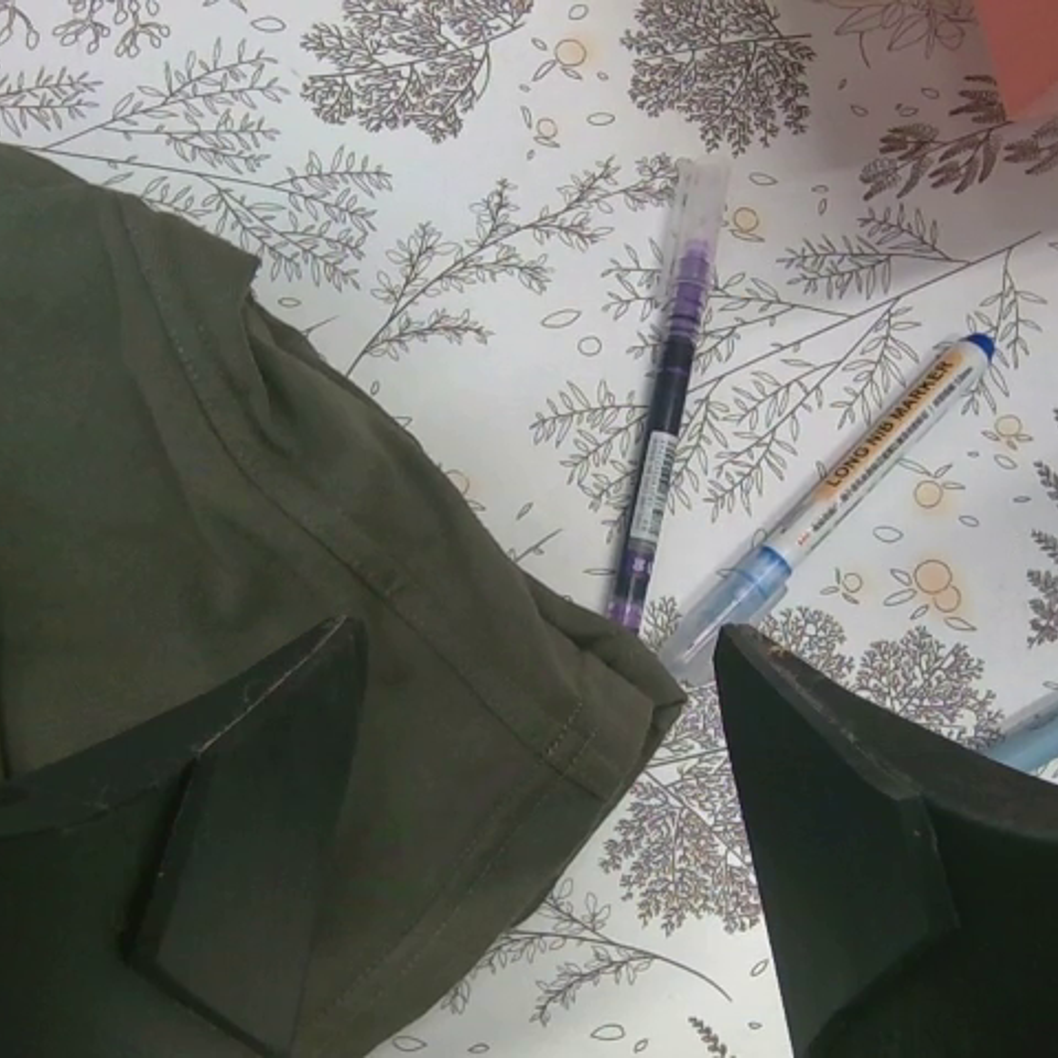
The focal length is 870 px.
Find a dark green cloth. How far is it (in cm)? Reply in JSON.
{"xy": [126, 486], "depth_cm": 20.1}
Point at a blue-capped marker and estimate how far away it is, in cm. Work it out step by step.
Pixel: (757, 583)
Opposite edges: (672, 673), (980, 336)
Apparent size = √((980 − 672)² + (673 − 336)²) = 457 px
Actual size ≈ 13.2 cm
Distance from the camera = focal length × actual size ÷ apparent size = 870 × 13.2 ÷ 457 = 25.1 cm
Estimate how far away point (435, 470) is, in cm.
20.7
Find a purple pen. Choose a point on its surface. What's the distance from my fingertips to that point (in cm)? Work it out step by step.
Where the fingertips would meet: at (538, 641), depth ≈ 14.9 cm
Purple pen: at (699, 208), depth ≈ 24.7 cm
Ahead = object depth − fingertip depth = 24.7 − 14.9 = 9.8 cm
Right of the fingertips ≈ 4.5 cm
Down from the fingertips ≈ -11.2 cm
Distance = √(ahead² + right² + down²) = √(9.8² + 4.5² + (-11.2)²) = 15.5 cm
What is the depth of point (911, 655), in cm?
24.5
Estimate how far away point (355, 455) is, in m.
0.196
